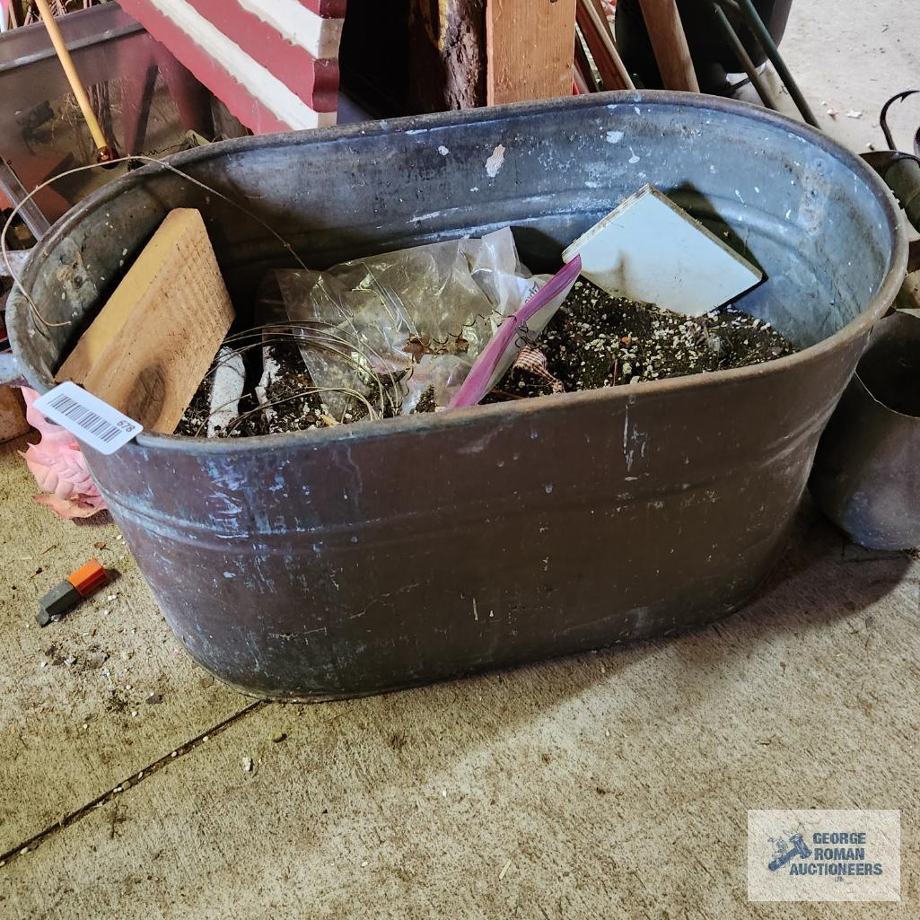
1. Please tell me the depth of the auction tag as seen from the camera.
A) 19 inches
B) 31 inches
B
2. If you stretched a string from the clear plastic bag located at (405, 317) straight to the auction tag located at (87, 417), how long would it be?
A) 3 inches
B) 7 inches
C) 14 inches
C
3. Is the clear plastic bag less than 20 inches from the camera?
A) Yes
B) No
B
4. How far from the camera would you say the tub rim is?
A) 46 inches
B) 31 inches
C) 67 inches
B
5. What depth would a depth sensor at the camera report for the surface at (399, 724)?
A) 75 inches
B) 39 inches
B
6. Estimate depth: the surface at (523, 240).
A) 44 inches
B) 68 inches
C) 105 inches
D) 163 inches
A
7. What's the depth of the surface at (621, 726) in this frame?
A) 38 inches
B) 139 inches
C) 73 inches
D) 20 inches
A
